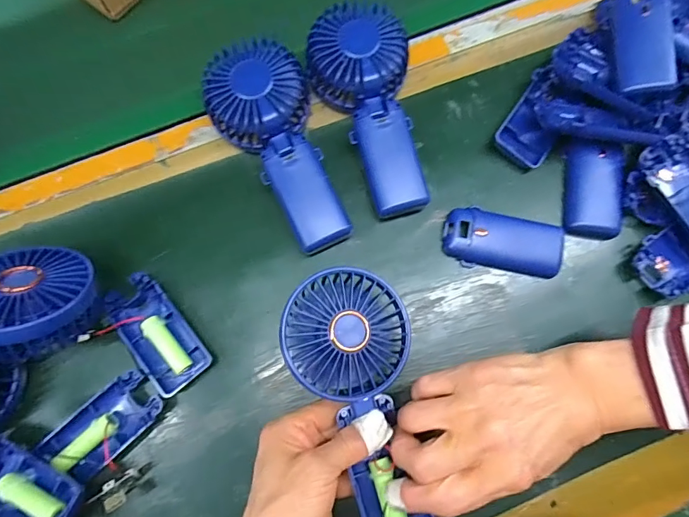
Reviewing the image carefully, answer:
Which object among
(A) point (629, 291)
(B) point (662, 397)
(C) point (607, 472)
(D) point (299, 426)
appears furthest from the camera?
(A) point (629, 291)

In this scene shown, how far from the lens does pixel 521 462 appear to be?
0.23 m

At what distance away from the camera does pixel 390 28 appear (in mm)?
342

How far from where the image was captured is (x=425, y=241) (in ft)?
1.16

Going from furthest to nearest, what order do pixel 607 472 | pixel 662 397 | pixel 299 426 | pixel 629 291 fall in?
pixel 629 291 → pixel 607 472 → pixel 299 426 → pixel 662 397

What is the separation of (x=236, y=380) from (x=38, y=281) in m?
0.15

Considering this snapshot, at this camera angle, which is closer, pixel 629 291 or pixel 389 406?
pixel 389 406

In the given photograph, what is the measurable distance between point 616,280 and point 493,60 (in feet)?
0.72

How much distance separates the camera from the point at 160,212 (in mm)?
355

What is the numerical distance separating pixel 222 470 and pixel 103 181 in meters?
0.26

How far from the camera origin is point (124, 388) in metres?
0.32

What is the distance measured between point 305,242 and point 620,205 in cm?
25.7

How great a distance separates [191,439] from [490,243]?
273 millimetres

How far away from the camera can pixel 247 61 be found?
13.22 inches

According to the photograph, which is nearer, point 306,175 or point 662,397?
point 662,397

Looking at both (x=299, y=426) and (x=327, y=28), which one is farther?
(x=327, y=28)

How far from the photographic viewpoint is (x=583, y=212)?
349 millimetres

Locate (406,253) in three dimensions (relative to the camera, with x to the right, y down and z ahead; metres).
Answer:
(0.051, -0.004, 0.350)

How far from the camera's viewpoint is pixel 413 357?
330 mm

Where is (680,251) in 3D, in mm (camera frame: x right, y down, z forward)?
(268, -6, 338)

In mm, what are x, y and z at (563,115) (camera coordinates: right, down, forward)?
(186, -121, 361)

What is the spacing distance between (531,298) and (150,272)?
0.30 m

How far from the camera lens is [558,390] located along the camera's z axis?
24.7 centimetres
